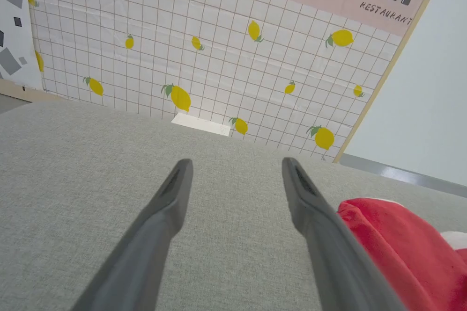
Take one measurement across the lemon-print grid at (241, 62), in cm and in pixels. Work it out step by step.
Real size ≈ 120.7 cm
Opposite edges: (31, 12), (371, 93)
Size in the image = √((371 − 31)² + (93 − 12)²) = 350 px
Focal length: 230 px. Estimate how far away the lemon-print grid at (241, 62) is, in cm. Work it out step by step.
Distance = focal length × real size / size in the image = 230 × 120.7 / 350 = 79.3 cm
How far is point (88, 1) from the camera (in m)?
0.73
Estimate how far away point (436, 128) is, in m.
1.00
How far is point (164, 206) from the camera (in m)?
0.08
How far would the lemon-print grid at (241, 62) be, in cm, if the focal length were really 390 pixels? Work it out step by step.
Distance = focal length × real size / size in the image = 390 × 120.7 / 350 = 134.5 cm
